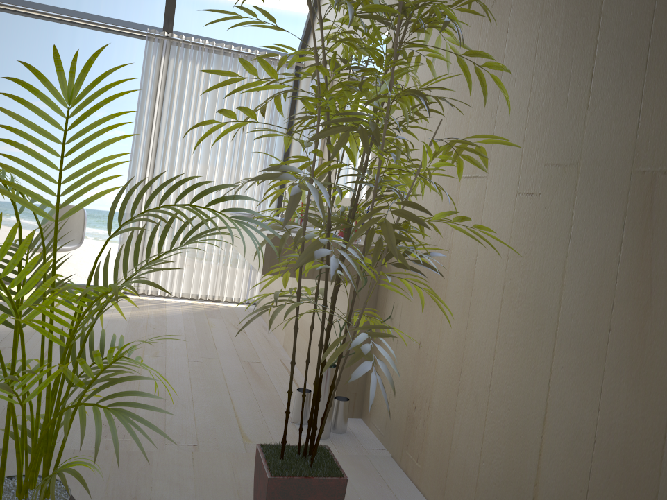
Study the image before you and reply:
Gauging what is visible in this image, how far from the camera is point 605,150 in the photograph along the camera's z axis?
141 centimetres

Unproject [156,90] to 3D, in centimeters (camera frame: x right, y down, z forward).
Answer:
(-138, -125, 475)

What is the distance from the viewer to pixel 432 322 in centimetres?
220

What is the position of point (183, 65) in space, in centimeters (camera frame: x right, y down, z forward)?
(-119, -147, 482)

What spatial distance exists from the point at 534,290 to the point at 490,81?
0.74m

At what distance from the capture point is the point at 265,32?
1475 cm

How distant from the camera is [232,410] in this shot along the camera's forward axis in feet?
8.81

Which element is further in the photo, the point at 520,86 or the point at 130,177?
the point at 130,177

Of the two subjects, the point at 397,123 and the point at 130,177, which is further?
the point at 130,177

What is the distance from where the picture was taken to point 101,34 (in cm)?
1407

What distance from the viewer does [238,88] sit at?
1.45m

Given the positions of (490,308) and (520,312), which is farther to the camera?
(490,308)

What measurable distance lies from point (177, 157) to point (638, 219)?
4.11 m

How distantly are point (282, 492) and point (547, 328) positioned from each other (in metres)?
0.77

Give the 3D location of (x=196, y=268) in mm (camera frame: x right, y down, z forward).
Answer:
(-1115, 149, 5021)

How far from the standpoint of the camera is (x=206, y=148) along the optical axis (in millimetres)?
4922

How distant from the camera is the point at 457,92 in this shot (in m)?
2.20

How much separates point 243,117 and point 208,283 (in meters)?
1.39

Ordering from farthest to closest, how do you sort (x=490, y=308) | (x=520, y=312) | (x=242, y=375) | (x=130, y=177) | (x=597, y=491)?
(x=130, y=177) → (x=242, y=375) → (x=490, y=308) → (x=520, y=312) → (x=597, y=491)

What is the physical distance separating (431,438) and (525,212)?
0.88 meters

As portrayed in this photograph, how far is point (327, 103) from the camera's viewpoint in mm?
1378

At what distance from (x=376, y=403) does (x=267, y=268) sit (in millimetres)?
735

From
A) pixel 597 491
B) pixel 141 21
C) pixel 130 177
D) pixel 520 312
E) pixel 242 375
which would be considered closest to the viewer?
pixel 597 491
